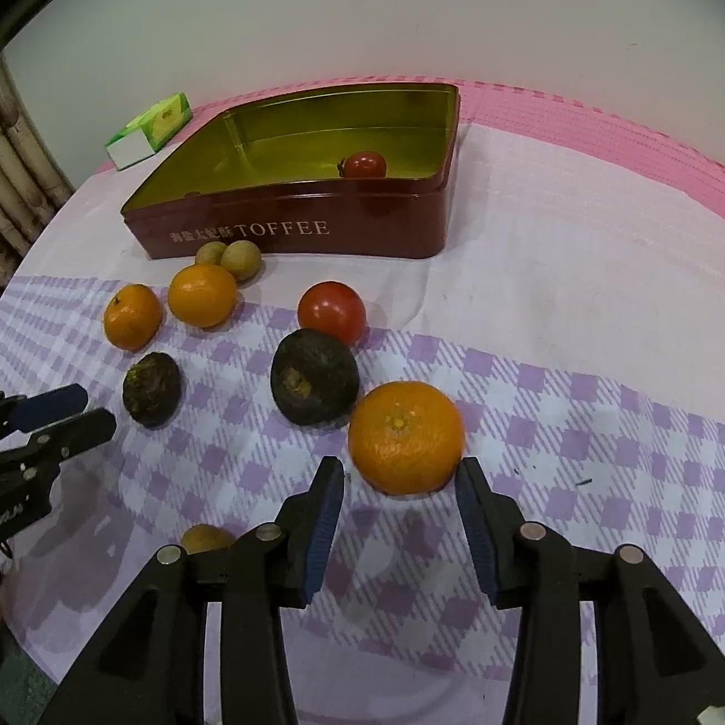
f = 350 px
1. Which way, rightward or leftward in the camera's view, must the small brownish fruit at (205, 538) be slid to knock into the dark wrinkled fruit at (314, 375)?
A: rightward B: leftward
A: rightward
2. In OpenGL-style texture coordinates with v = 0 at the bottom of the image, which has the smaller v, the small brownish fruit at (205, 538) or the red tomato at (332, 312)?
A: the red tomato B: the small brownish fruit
B: the small brownish fruit
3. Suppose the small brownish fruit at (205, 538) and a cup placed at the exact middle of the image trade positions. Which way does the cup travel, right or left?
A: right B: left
B: left
